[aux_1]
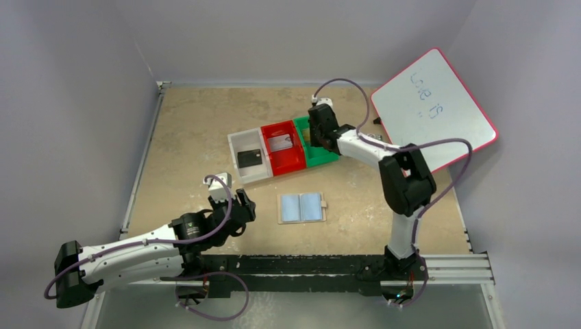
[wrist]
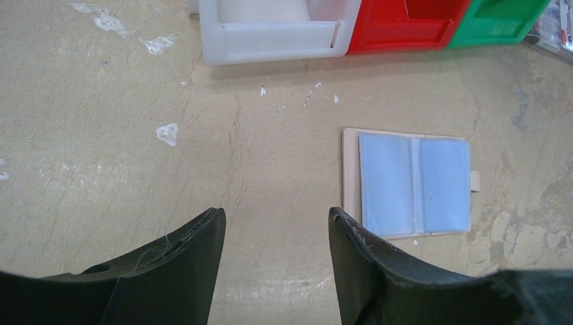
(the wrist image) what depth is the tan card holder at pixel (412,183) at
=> 0.286 m
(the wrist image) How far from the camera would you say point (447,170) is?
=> 0.299 m
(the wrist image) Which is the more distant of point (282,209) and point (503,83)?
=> Point (503,83)
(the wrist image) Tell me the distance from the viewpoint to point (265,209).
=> 0.240 m
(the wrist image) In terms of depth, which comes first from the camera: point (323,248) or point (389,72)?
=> Point (323,248)
